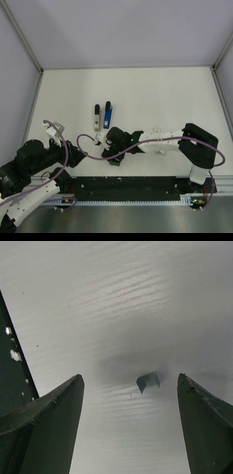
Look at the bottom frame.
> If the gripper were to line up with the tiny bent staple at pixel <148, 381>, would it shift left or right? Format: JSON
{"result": "right"}
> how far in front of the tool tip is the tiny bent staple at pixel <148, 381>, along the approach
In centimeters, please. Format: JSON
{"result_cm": 0.7}
